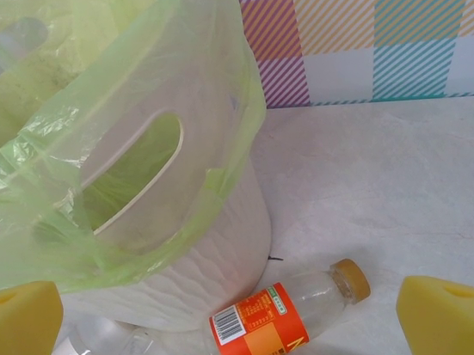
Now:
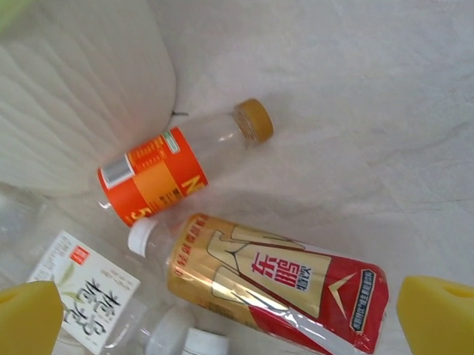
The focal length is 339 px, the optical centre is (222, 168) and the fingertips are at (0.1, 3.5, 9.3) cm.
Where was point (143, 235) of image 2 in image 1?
out of view
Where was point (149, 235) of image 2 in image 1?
out of view
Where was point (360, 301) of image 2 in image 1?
out of view
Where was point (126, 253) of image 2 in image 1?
out of view
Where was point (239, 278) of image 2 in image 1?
out of view
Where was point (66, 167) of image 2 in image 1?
[182, 318]
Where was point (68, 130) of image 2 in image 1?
[192, 296]
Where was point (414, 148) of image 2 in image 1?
out of view
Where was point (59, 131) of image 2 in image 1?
[186, 298]
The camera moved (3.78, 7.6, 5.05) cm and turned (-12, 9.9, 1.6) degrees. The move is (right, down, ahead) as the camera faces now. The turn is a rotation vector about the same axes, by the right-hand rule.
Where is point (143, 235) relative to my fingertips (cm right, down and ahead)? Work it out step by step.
Same point in image 1: out of view, so can't triangulate
Depth ~ 25.8 cm
Right of the camera = (x - centre x) * depth / focal length = (143 - 222) * 25.8 / 339 = -6.0 cm
Down from the camera = (y - centre y) * depth / focal length = (235 - 168) * 25.8 / 339 = 5.1 cm
From the fingertips = (right, down, depth) - fingertips = (-6.0, 5.1, 25.8) - (0.1, 3.5, 9.3) = (-6.1, 1.6, 16.5) cm
Is that point where the fingertips would close? no
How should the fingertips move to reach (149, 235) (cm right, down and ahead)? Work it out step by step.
Same point in image 1: out of view, so can't triangulate
Depth ~ 25.7 cm
Right of the camera = (x - centre x) * depth / focal length = (149 - 222) * 25.7 / 339 = -5.5 cm
Down from the camera = (y - centre y) * depth / focal length = (235 - 168) * 25.7 / 339 = 5.1 cm
From the fingertips = (right, down, depth) - fingertips = (-5.5, 5.1, 25.7) - (0.1, 3.5, 9.3) = (-5.6, 1.6, 16.4) cm
Is that point where the fingertips would close? no
